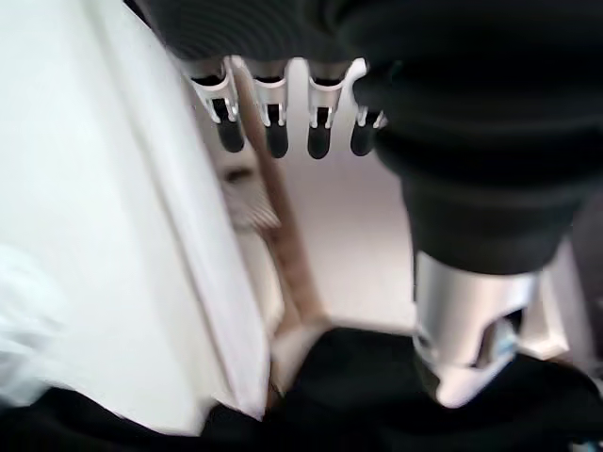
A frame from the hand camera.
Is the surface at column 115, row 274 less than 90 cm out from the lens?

yes

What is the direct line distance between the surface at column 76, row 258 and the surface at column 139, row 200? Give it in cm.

around 25.9 cm

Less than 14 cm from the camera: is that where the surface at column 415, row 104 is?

yes

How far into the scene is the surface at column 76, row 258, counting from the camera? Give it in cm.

around 46.5 cm

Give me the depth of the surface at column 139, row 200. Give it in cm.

around 69.0 cm

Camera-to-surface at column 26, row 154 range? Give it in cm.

around 42.3 cm

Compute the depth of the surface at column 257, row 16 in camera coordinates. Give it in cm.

around 7.2 cm

